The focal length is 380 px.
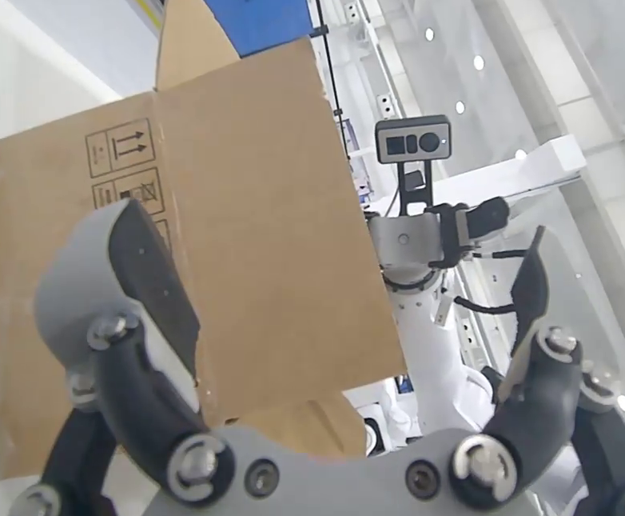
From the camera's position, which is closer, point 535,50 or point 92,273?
point 92,273

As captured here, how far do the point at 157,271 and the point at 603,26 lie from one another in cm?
542.4

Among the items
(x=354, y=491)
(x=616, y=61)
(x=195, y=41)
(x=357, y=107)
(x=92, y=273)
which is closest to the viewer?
(x=354, y=491)

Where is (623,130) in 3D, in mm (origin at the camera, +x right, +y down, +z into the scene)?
(3571, -1442, 3905)

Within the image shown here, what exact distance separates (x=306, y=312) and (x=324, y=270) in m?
0.028

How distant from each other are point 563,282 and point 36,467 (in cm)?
32.5

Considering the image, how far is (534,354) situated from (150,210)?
24.9 cm

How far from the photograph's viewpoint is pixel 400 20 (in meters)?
6.270

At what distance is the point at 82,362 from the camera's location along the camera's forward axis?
8.5cm

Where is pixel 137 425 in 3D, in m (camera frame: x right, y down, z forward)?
(-0.031, 0.029, 0.072)

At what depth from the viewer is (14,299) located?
0.933ft

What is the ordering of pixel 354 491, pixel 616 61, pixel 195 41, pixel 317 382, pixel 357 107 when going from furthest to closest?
pixel 357 107 → pixel 616 61 → pixel 195 41 → pixel 317 382 → pixel 354 491

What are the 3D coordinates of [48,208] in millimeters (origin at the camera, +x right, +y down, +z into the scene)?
(-193, -36, 285)

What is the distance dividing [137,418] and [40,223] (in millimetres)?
276

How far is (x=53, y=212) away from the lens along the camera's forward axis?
284mm

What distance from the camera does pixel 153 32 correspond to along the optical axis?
2386mm

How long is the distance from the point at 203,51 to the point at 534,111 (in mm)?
5512

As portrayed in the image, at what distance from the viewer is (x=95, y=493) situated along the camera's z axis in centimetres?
7.9

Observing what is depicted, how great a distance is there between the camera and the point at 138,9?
2.235m

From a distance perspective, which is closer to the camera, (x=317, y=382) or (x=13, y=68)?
(x=317, y=382)

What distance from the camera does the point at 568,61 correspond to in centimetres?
406.0

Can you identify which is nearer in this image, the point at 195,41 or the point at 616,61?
the point at 195,41

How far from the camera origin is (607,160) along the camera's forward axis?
13.026 feet
